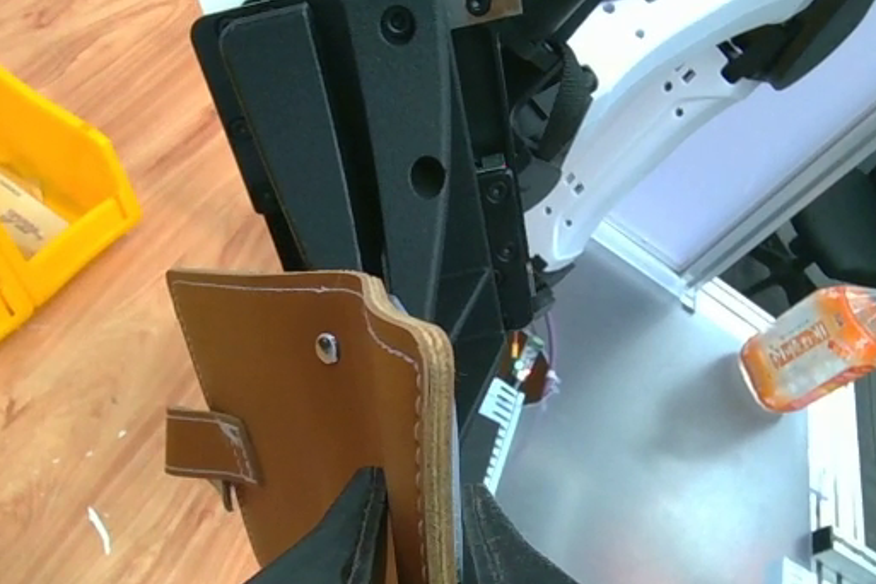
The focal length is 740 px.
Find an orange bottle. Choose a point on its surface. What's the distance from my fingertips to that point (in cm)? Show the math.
Where the fingertips would meet: pixel (429, 485), depth ≈ 14.9 cm
Orange bottle: pixel (825, 344), depth ≈ 80.0 cm
Forward = object depth - fingertip depth = 80.0 - 14.9 = 65.1 cm
Right of the fingertips ≈ 42.9 cm
Down from the fingertips ≈ -7.3 cm
Total distance = √(forward² + right² + down²) = √(65.1² + 42.9² + (-7.3)²) = 78.3 cm
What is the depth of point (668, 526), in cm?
72.1
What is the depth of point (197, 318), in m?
0.175
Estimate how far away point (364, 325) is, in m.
0.132
